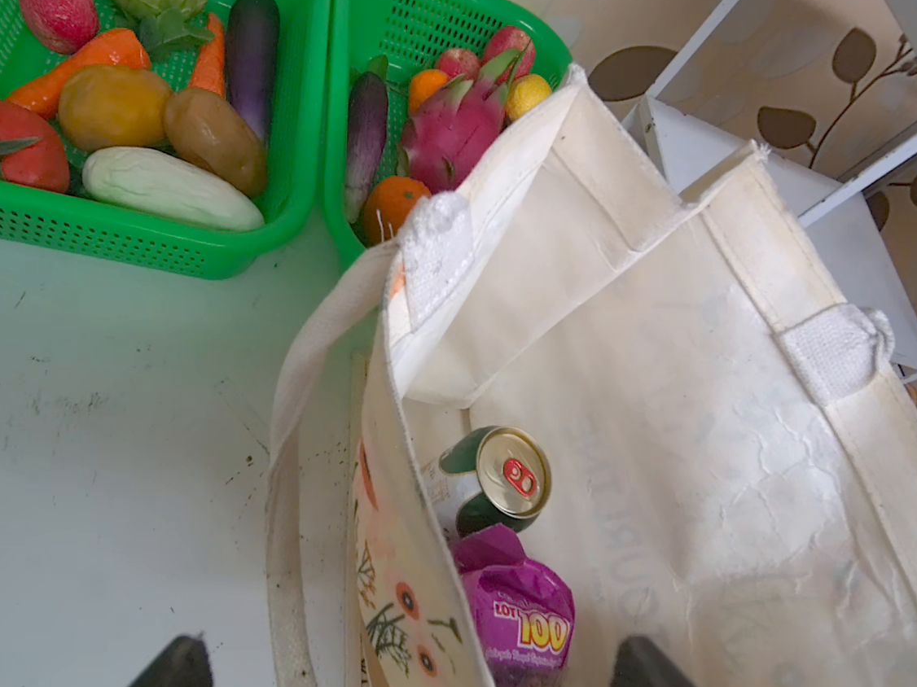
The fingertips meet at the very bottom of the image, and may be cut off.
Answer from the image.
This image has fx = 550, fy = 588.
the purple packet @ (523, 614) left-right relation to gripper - Right
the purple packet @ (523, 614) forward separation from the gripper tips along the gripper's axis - 14cm
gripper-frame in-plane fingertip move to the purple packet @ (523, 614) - Right 6cm / down 15cm
